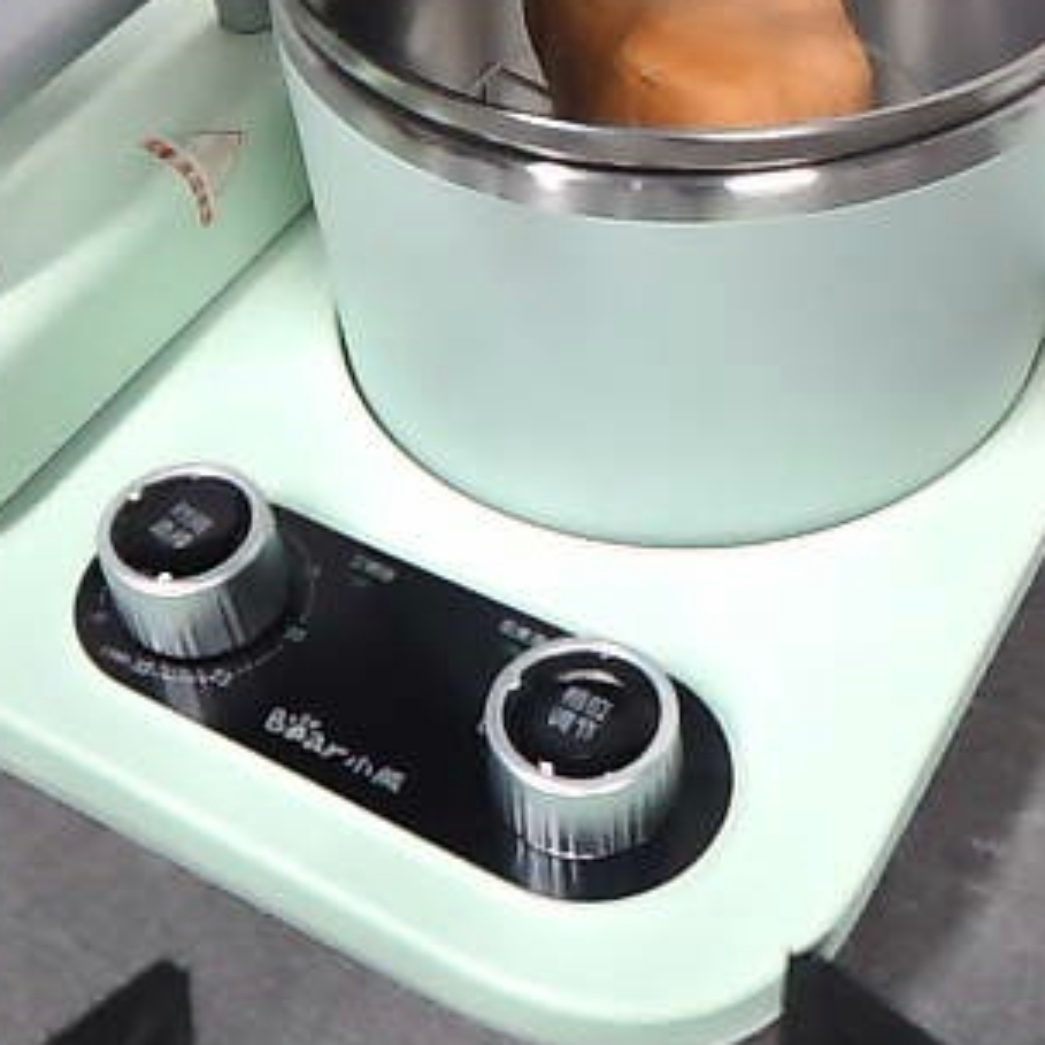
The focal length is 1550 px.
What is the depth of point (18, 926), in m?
0.328
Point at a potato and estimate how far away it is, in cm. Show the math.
Position in the image: (698, 8)
Endpoints: (522, 1), (843, 1)
Apparent span = 843 − 522 = 321 px
Real span ≈ 5.9 cm
Depth = focal length × real span ÷ apparent span = 1550 × 5.9 ÷ 321 = 28.5 cm
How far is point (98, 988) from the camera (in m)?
0.318
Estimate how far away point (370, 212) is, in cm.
27.7
